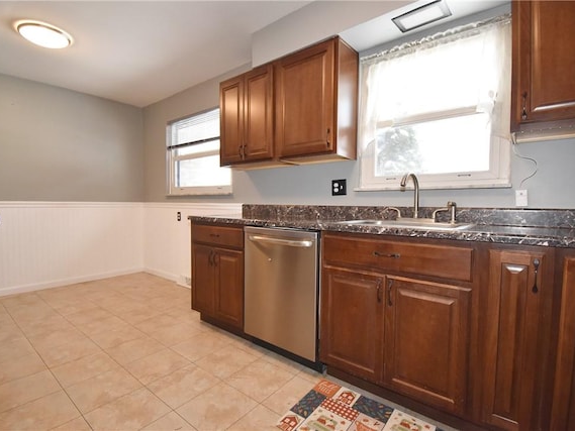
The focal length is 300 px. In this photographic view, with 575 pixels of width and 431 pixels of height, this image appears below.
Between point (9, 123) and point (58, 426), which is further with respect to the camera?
point (9, 123)

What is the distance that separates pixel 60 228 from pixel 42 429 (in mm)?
2923

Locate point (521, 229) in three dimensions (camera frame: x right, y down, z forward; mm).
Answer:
(1119, 68, 1389)

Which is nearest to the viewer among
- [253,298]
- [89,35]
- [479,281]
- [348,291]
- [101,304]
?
[479,281]

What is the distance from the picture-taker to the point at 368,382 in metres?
1.62

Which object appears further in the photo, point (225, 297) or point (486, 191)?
point (225, 297)

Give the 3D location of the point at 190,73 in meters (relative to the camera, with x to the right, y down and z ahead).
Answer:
(-1.04, -1.54, 3.23)

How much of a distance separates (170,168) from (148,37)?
176 centimetres

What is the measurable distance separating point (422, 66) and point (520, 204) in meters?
1.05

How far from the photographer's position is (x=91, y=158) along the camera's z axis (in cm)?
392

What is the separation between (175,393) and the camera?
1641mm

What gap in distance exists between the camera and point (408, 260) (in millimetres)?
1389

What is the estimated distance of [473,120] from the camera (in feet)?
5.81

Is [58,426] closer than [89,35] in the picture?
Yes

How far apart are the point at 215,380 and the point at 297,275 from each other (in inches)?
30.5

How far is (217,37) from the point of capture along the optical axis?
253 cm

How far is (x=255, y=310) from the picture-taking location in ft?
6.81

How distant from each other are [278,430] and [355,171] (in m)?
1.66

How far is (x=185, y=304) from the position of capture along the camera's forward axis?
3.06 metres

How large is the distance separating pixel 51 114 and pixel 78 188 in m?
0.90

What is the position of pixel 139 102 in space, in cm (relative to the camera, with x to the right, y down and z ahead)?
(-205, -157, 417)

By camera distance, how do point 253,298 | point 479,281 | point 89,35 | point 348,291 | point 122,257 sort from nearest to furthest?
point 479,281, point 348,291, point 253,298, point 89,35, point 122,257

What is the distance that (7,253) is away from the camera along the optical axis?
3.32m
